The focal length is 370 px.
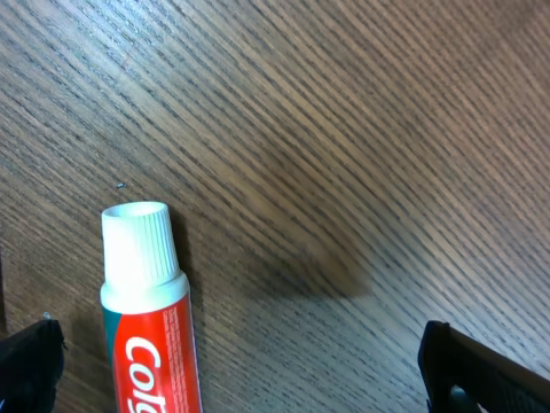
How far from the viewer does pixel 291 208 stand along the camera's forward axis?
0.350ft

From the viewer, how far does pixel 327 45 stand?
0.100m

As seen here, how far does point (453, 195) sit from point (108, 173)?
0.324 feet

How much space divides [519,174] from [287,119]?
0.072 m

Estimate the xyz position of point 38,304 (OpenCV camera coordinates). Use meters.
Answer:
(-0.068, 0.028, 0.101)

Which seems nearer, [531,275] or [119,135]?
[119,135]

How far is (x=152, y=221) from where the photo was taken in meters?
0.085

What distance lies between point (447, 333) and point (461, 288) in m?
0.037

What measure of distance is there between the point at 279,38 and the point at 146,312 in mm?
77

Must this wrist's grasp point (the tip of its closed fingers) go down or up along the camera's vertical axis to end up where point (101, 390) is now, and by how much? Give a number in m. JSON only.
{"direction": "down", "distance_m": 0.022}

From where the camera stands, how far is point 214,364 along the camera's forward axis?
113 mm

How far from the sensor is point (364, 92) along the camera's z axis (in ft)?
0.342

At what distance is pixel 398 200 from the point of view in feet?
0.366

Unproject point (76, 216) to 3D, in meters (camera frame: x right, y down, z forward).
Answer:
(-0.055, 0.003, 0.098)

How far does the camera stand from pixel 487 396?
73 mm

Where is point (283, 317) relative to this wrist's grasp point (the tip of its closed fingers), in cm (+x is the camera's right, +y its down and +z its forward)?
(1.2, -0.1, 1.8)

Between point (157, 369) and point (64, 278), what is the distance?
0.039m

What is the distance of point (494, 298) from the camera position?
122 millimetres

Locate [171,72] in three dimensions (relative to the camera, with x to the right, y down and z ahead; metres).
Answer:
(-0.027, -0.035, 0.095)

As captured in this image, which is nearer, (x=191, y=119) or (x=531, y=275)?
(x=191, y=119)

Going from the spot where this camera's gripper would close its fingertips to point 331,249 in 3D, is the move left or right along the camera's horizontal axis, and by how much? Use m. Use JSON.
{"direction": "right", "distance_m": 0.026}

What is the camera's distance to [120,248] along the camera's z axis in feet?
0.274

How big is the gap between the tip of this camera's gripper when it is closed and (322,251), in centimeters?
3.5

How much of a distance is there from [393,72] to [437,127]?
20 mm
